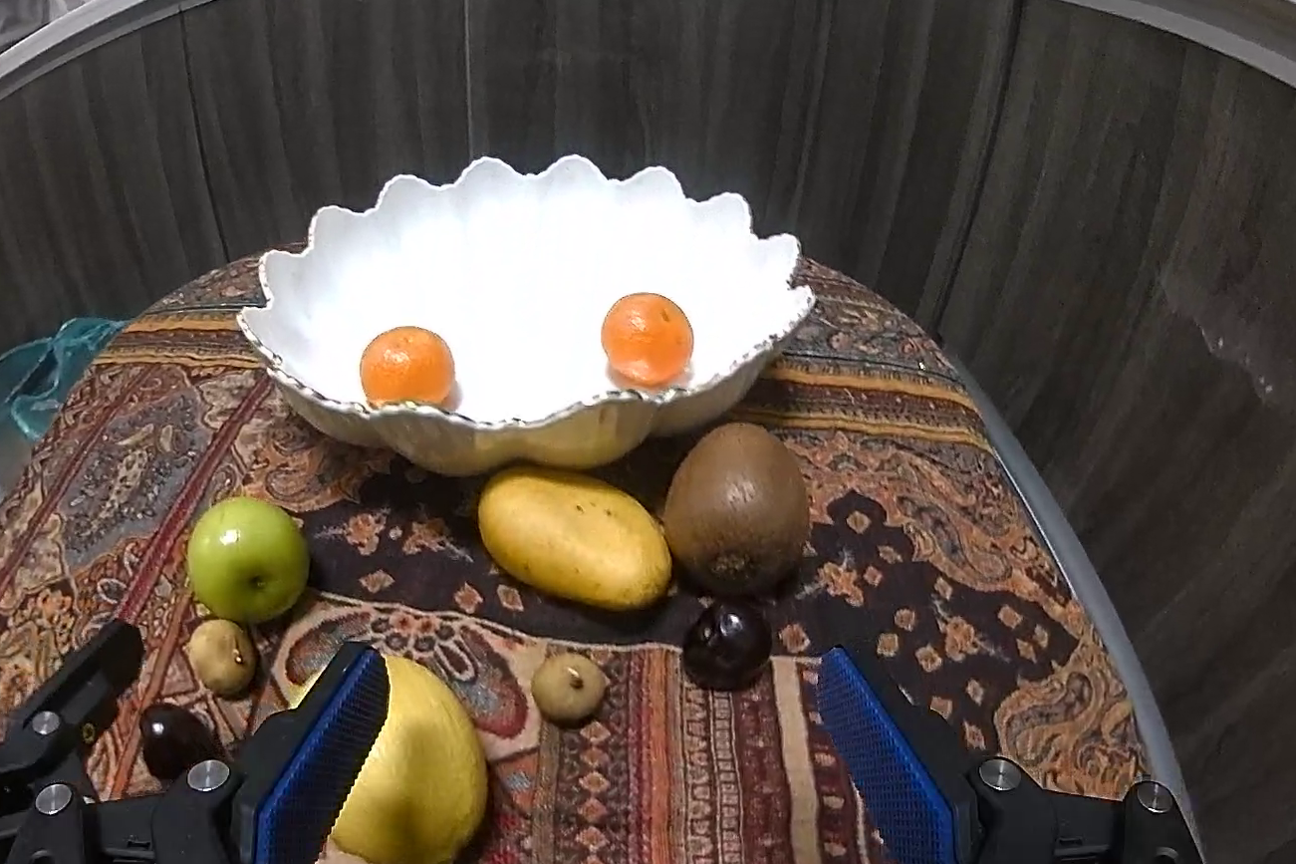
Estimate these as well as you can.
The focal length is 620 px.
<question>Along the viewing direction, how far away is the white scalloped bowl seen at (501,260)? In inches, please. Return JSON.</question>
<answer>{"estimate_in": 15.4}</answer>
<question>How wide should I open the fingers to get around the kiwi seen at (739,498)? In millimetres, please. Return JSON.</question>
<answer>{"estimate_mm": 54}</answer>
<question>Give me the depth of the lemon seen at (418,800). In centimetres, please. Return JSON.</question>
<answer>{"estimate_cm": 13.1}</answer>
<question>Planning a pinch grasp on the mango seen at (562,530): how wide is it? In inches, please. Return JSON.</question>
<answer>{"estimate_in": 1.8}</answer>
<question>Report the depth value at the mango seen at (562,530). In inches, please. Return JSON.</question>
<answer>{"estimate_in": 8.2}</answer>
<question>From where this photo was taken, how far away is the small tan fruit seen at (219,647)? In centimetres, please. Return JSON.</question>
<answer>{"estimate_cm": 17.6}</answer>
